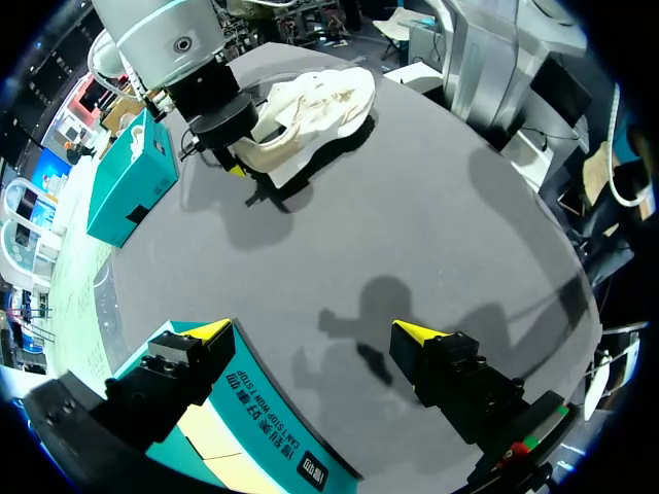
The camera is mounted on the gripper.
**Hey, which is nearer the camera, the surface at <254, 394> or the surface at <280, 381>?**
the surface at <254, 394>

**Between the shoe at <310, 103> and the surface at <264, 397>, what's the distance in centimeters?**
around 43.4 cm

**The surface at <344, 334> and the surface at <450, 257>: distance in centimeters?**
around 19.6 cm

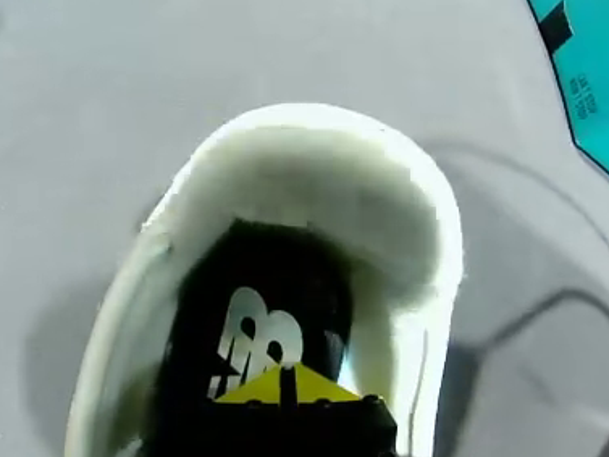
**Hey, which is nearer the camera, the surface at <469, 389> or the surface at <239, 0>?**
the surface at <469, 389>

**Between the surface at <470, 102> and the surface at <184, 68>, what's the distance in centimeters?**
around 19.2 cm

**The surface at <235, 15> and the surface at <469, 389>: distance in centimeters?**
around 27.1 cm

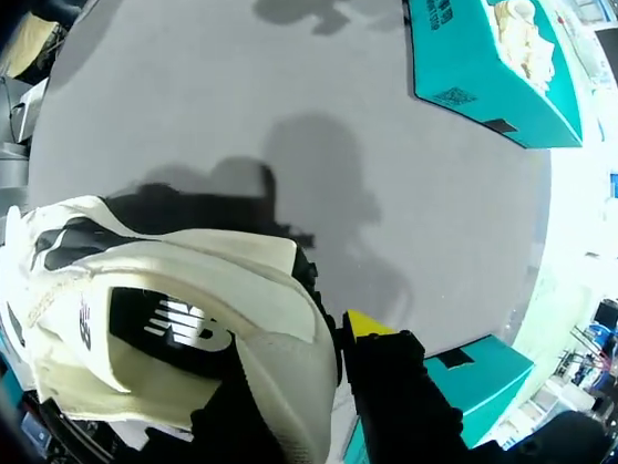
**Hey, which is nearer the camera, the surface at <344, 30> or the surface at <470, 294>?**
the surface at <344, 30>

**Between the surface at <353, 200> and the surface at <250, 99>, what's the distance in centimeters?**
around 16.0 cm

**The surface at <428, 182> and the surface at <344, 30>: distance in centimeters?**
around 22.5 cm

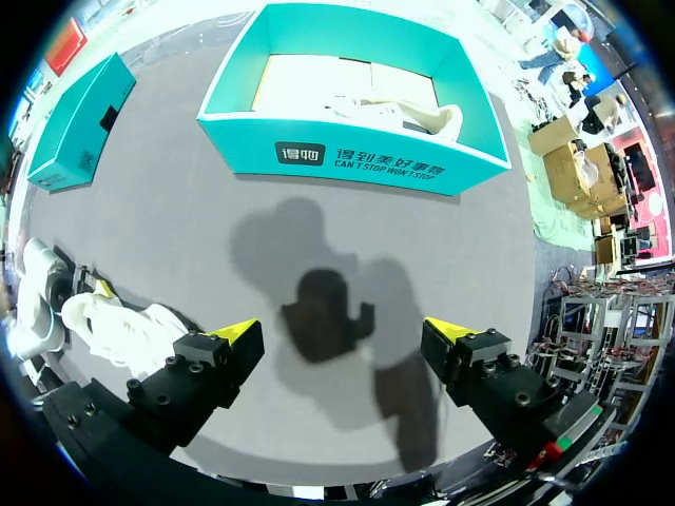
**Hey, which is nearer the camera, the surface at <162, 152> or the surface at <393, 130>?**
the surface at <393, 130>

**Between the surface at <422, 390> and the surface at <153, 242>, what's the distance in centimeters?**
around 51.0 cm

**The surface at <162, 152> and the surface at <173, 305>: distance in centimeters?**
around 26.6 cm

